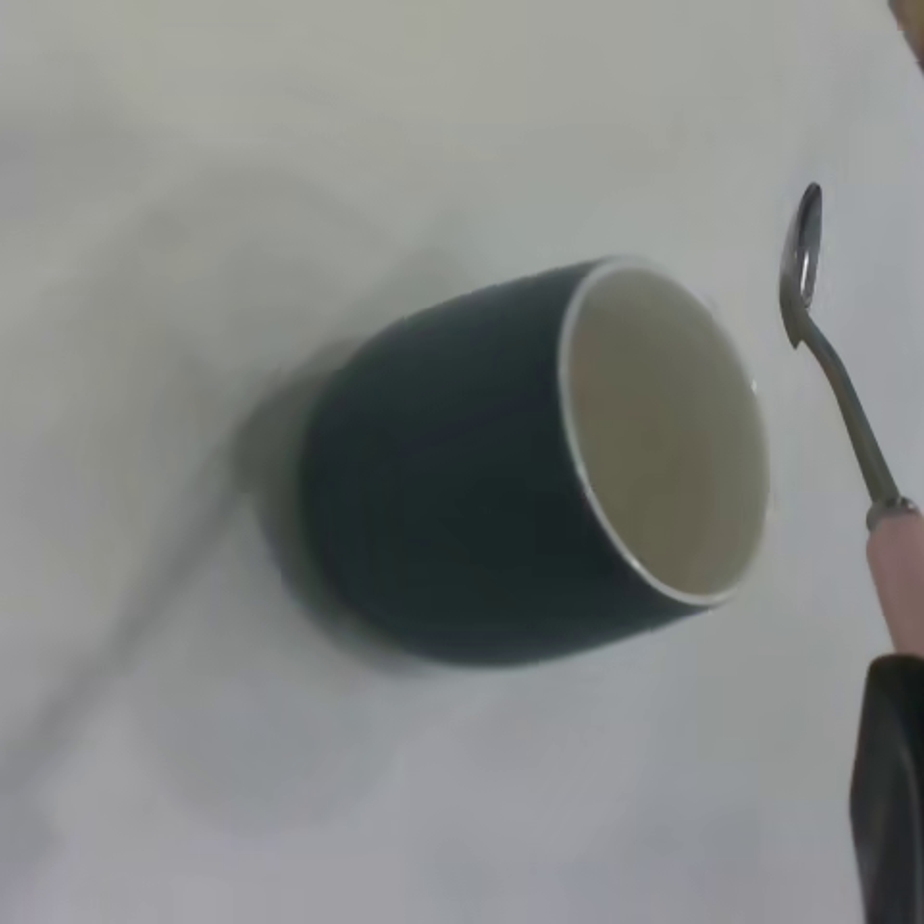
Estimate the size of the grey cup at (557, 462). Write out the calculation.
Actual span: about 12.0 cm
Edge pixels: (304, 533), (759, 407)
Apparent span = sqrt((759 - 304)^2 + (533 - 407)^2) = 472 px
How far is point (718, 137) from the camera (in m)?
0.525
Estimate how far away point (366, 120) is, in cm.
35.8
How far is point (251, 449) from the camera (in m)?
0.295
